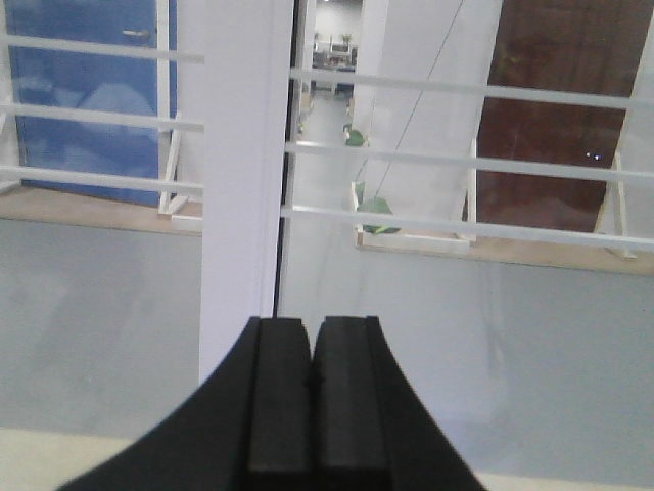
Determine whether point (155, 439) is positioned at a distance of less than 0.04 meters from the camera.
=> no
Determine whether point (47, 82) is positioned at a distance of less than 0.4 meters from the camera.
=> no
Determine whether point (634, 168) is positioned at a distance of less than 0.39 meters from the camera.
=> no
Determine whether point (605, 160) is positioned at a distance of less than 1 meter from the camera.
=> yes
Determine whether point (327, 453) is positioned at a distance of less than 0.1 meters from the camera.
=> yes
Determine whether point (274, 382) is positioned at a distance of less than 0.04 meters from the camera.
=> no
